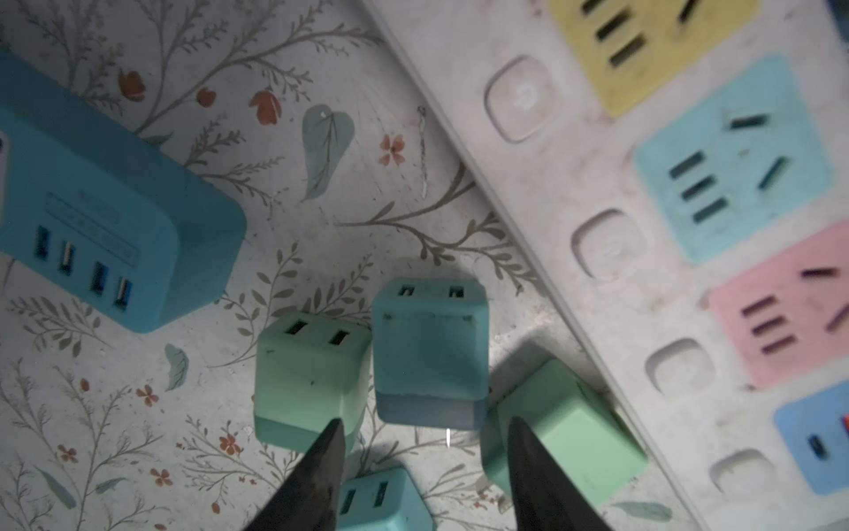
lateral gap from the gripper to the green plug near column 312, row 382 - Left: 4.1cm
the green plug near column 312, row 382 ahead of fingertips along the gripper's axis - 2.1cm
